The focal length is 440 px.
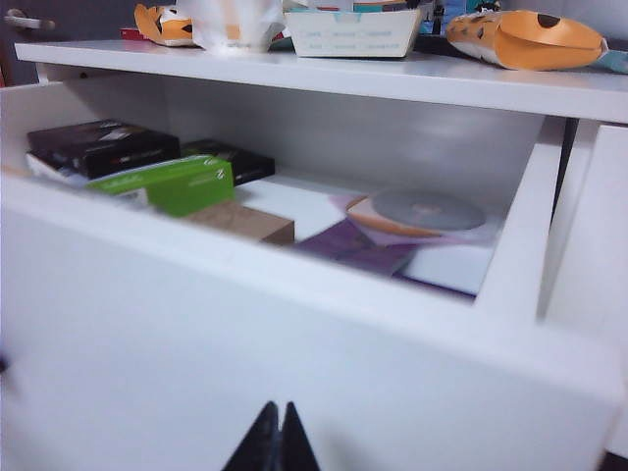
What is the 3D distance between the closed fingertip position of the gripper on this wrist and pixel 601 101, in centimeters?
28.4

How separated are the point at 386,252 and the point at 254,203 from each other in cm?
17.6

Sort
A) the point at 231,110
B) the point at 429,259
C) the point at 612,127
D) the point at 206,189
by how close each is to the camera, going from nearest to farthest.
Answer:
the point at 612,127
the point at 429,259
the point at 206,189
the point at 231,110

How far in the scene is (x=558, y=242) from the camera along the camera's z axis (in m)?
0.322

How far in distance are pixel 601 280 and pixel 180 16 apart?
1.531 feet

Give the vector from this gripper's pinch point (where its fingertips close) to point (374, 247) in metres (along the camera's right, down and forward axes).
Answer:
(0.057, -0.025, 0.296)

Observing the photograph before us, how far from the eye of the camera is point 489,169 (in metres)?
0.459

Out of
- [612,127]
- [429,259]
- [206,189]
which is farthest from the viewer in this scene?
[206,189]

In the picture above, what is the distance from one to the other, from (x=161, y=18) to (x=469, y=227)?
0.390 meters

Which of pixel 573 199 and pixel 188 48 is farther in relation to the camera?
pixel 188 48

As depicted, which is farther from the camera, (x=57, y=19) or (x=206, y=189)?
(x=57, y=19)

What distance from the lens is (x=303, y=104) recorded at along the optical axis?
0.529m

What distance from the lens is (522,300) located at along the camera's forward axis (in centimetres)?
14.4

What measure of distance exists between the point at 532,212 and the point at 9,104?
0.524 m

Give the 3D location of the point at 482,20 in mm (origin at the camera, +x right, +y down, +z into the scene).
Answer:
(141, -186, 390)

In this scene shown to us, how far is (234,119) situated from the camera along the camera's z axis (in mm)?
582

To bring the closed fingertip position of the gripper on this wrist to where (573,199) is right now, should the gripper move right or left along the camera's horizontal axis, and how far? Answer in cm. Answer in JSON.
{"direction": "right", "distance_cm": 18.2}

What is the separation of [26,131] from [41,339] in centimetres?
41.1

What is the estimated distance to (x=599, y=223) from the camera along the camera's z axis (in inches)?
11.98

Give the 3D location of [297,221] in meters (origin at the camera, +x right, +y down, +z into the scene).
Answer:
(-0.022, -0.013, 0.448)

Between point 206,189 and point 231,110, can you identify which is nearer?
point 206,189

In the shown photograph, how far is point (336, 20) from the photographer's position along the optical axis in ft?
1.349

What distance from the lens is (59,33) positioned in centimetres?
114.6

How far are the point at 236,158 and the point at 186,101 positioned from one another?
0.123m

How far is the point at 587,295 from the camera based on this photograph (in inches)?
12.84

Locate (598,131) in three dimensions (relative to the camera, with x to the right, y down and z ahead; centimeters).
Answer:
(17.8, -6.5, 28.6)
